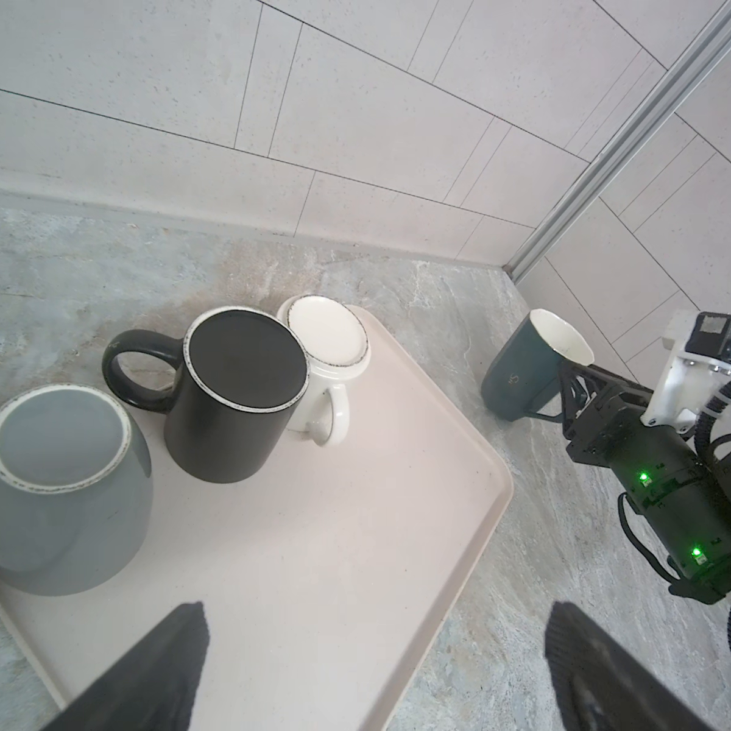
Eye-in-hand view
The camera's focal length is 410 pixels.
(1) Tell me if the white mug is up or down from the pink tray located at (324, 557) in this photo. Answer in JSON.
Solution: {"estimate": "up"}
(2) Judging by the photo, is the white mug left of the gripper fingertips or right of them? Answer in JSON.
Solution: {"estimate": "left"}
(3) Should the robot shift its gripper right or left to make more space between the gripper and the pink tray located at (324, 557)? Answer in JSON.
Solution: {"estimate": "right"}
(4) Moving forward 100 mm, would the gripper's fingertips go farther than the pink tray located at (324, 557)? Answer in JSON.
Solution: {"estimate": false}
